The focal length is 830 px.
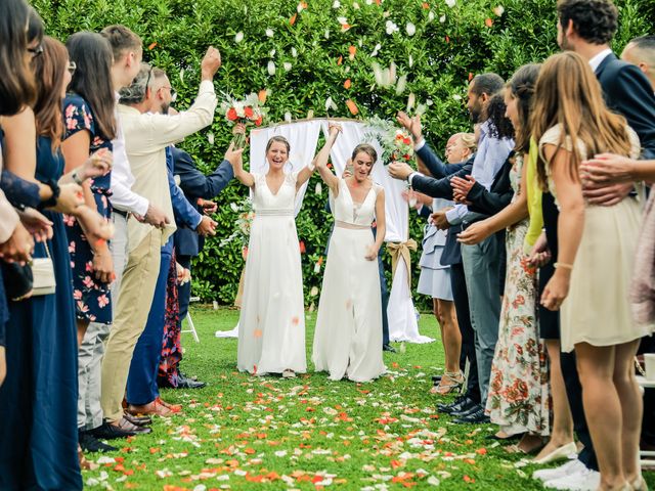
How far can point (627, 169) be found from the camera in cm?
338

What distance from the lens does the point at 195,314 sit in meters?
12.8

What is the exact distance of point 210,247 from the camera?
12.9 m

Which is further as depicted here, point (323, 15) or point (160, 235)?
point (323, 15)

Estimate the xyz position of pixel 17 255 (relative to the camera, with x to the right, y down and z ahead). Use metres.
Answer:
(-1.10, 0.03, 2.96)

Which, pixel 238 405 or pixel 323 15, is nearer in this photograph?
pixel 238 405

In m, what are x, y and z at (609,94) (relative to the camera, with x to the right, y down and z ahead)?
(1.33, -0.71, 3.93)

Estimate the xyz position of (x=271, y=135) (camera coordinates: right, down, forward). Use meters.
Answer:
(-0.78, -1.53, 11.58)

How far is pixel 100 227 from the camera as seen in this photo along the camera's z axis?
3648mm

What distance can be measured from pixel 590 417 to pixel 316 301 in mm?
9972

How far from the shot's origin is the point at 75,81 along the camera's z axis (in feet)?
14.4

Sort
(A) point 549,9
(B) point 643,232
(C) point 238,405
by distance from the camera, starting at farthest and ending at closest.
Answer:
(A) point 549,9 > (C) point 238,405 > (B) point 643,232

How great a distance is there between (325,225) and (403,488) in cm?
891

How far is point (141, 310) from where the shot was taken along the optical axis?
5.30 metres

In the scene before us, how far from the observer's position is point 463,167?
624cm

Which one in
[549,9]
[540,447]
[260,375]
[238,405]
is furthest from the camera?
[549,9]

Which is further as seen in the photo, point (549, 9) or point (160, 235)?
point (549, 9)

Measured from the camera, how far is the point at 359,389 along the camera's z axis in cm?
738

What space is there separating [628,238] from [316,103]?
9503 mm

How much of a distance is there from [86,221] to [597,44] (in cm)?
255

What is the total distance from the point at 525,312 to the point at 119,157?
2532 millimetres

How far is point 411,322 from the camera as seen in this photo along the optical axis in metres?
10.8

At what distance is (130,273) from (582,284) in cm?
288
